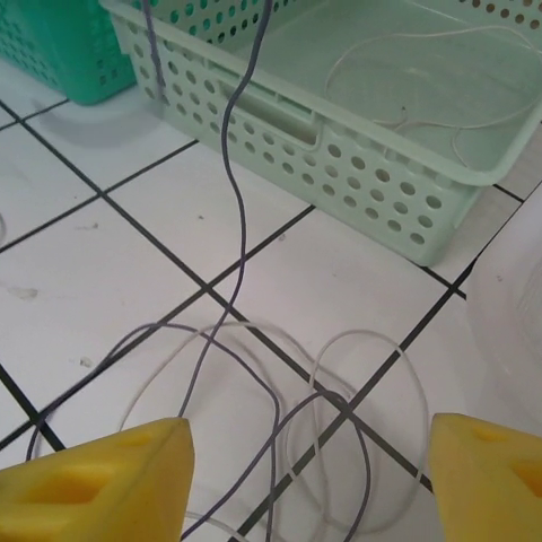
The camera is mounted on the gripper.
Distance from the claw tips to the light green basket at [400, 186] is estimated at 6.5 in.
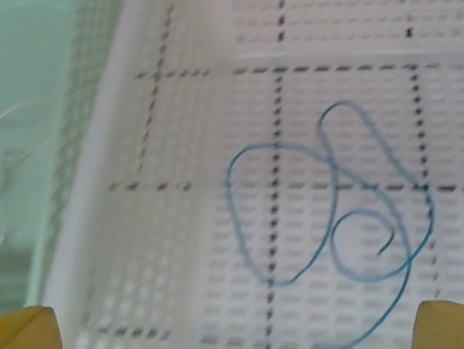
Distance from the claw tips to the white basket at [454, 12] is estimated at 12.2 in.
